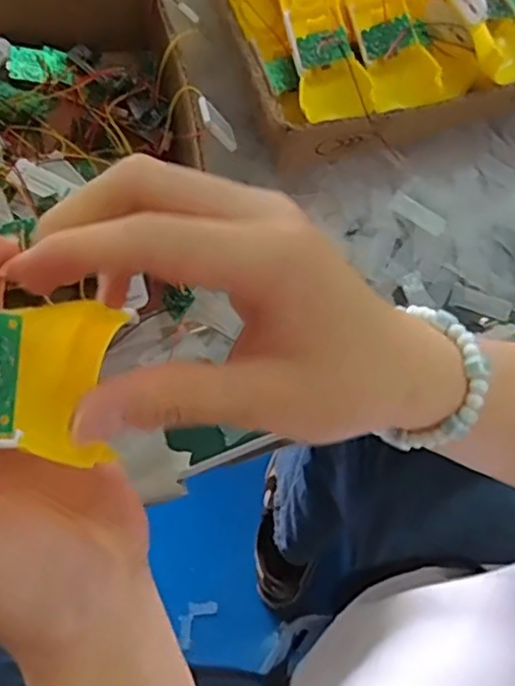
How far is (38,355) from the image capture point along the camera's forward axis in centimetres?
22.0

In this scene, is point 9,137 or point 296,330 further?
point 9,137

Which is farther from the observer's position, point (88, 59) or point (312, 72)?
point (88, 59)

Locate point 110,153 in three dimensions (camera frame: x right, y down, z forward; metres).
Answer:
(-0.115, -0.149, 0.502)

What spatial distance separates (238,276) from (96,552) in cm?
10.3

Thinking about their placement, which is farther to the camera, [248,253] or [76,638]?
[76,638]

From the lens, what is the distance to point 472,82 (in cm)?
48.3

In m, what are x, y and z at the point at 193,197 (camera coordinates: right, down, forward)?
(-0.020, -0.046, 0.204)

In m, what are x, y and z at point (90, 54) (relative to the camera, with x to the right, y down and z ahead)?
(-0.138, -0.239, 0.526)

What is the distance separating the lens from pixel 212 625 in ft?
3.744

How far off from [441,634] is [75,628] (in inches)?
8.57

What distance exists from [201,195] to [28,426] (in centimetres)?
9.5

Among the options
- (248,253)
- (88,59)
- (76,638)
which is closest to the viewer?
(248,253)

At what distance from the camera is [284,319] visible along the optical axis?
191 millimetres

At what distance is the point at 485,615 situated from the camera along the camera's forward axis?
1.088 ft

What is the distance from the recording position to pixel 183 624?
44.40 inches

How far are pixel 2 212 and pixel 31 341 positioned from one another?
281 millimetres

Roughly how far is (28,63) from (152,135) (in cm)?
11.1

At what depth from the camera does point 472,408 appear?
9.94 inches

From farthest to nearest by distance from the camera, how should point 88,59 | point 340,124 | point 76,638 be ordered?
point 88,59, point 340,124, point 76,638

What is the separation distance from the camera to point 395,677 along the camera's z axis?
357 mm

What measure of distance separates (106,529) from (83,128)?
14.45 inches

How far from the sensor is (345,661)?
425mm
